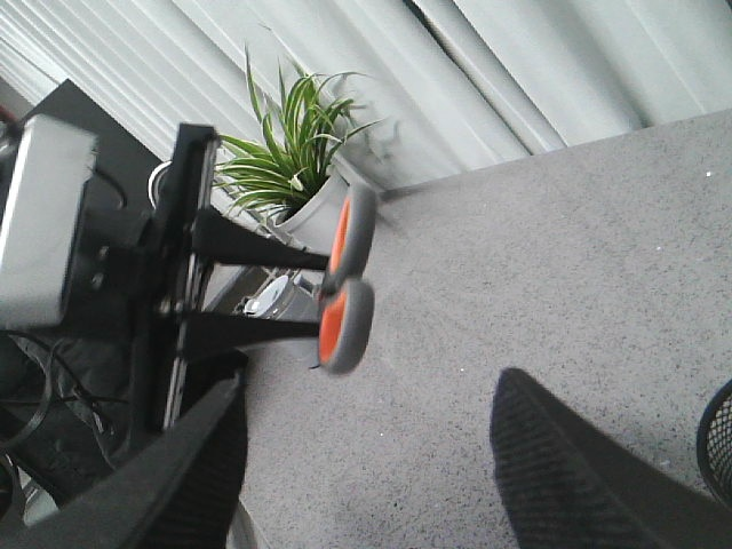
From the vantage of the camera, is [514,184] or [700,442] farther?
[514,184]

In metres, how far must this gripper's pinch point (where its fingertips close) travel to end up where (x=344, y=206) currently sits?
0.13

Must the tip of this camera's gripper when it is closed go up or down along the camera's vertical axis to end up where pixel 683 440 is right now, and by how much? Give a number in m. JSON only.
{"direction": "down", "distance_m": 0.086}

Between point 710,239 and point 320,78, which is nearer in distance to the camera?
point 710,239

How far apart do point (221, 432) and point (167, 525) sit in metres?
0.02

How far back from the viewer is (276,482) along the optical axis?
725mm

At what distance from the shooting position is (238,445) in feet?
0.34

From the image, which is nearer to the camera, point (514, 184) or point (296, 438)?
point (296, 438)

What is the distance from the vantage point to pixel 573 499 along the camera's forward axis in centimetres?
7.6

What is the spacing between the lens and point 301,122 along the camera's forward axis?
41.28 inches

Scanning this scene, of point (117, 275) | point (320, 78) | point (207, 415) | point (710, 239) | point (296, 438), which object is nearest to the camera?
point (207, 415)

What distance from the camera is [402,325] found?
30.23 inches

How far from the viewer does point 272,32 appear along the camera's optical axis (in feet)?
3.32

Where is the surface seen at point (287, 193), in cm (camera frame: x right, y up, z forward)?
(-16.1, 13.4, 108.9)

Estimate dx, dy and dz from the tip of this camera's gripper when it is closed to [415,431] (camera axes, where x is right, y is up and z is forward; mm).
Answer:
(47, -145, 469)

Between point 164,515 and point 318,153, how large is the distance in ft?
3.38

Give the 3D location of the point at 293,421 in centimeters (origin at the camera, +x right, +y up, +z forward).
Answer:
(-11.1, -22.8, 80.6)

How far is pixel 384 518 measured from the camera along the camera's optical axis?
1.736ft

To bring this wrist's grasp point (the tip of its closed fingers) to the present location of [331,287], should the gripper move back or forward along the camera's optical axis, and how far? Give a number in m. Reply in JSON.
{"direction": "forward", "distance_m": 0.118}

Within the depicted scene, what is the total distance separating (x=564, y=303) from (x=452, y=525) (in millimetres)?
234

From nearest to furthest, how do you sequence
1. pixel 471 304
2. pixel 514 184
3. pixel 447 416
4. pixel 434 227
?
pixel 447 416
pixel 471 304
pixel 514 184
pixel 434 227

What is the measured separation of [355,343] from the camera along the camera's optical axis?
0.21 m

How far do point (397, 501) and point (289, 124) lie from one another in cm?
73.8

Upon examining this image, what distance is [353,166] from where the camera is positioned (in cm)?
122.8

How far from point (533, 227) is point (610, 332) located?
237mm

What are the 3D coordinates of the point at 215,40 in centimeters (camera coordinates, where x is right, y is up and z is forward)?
(-31.1, 44.6, 113.4)
